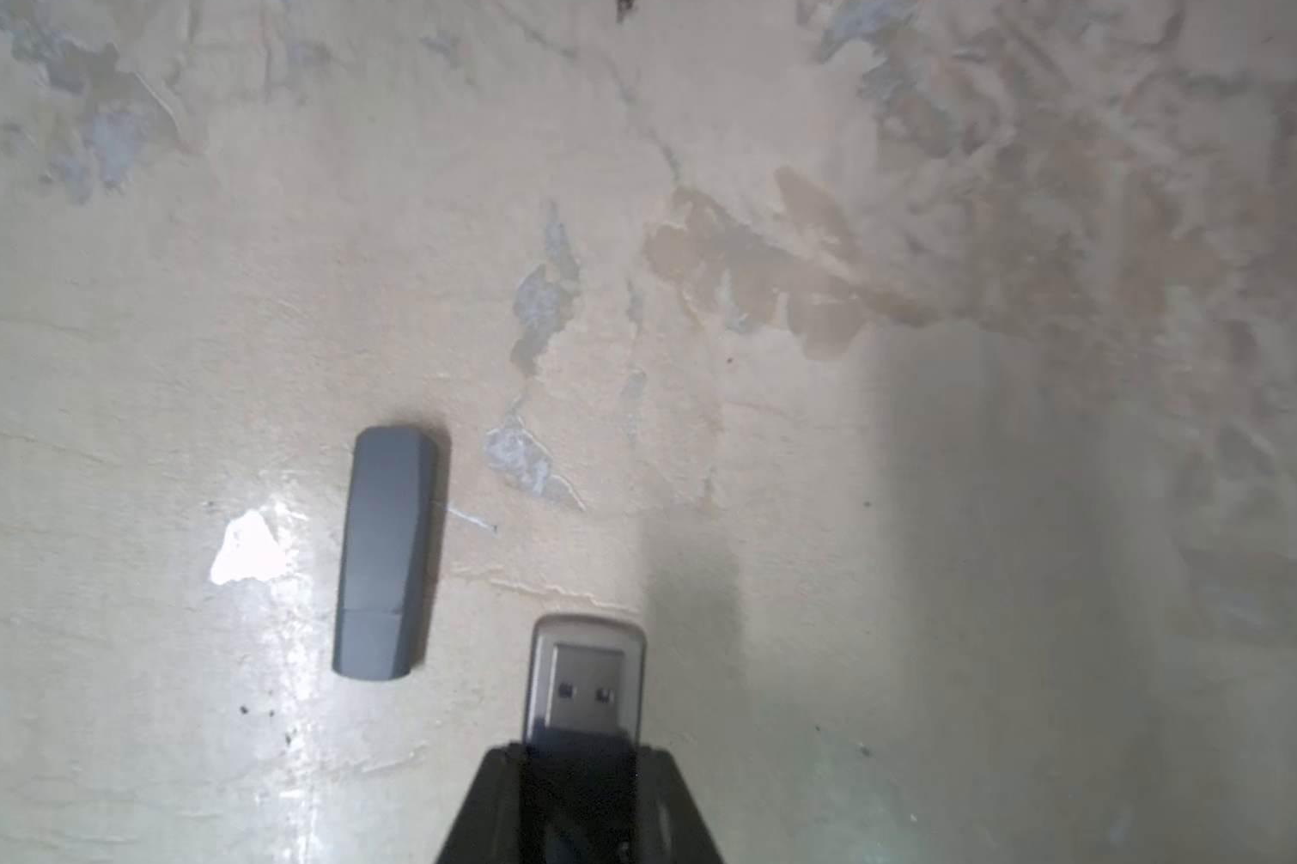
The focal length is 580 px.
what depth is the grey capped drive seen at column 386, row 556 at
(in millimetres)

135 mm

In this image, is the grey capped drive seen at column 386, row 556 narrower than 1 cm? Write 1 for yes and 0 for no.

0

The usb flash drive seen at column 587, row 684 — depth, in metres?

0.095 m

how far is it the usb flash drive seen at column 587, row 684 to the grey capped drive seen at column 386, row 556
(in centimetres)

6.3 cm

